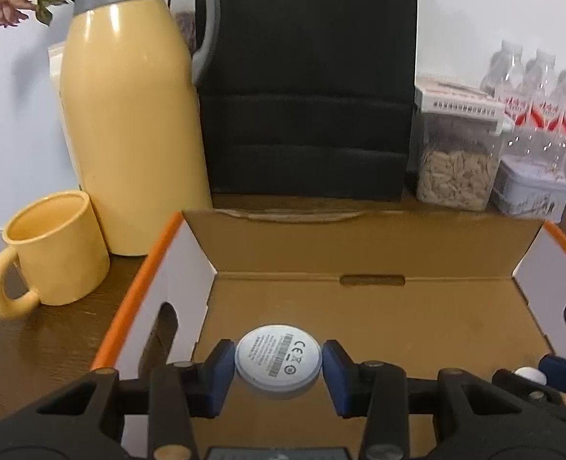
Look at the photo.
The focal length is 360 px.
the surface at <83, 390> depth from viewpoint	8.1 centimetres
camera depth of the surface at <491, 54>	42.3 centimetres
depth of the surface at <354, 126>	40.8 centimetres
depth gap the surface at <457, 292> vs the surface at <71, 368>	6.1 centimetres
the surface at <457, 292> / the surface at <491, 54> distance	37.3 centimetres
